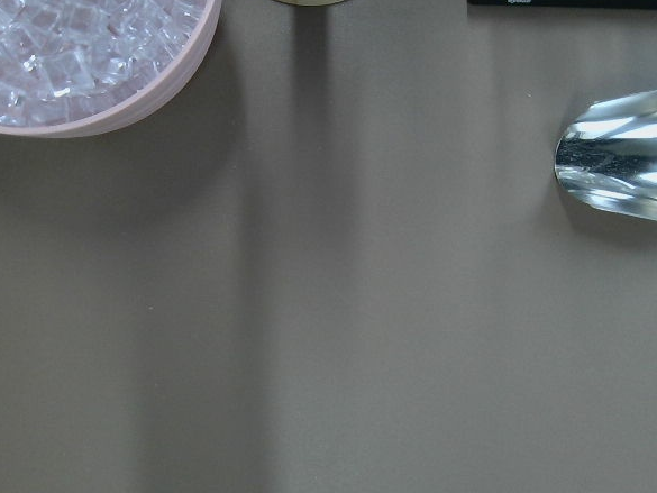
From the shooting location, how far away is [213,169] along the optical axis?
1.172 feet

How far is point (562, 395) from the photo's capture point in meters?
0.35

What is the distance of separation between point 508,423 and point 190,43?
308 mm

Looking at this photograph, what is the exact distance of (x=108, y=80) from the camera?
0.29 meters

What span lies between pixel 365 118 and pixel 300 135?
47 millimetres

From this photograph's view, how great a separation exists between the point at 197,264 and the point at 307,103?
0.14m

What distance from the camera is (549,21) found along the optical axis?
0.37m

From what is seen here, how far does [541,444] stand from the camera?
0.35m

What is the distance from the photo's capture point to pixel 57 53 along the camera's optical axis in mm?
305

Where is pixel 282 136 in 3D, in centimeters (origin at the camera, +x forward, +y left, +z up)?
(35.9, 3.2, 7.7)

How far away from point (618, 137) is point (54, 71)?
0.35 m

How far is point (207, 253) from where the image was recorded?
1.163 ft

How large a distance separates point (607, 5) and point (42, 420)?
483 millimetres

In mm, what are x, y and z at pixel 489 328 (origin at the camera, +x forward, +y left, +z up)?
(356, -109, -56)

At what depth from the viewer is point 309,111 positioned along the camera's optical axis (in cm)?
36.0

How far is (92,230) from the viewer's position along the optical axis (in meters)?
0.35

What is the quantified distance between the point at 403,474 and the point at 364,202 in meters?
0.18

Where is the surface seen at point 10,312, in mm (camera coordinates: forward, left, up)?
(350, 217, -45)
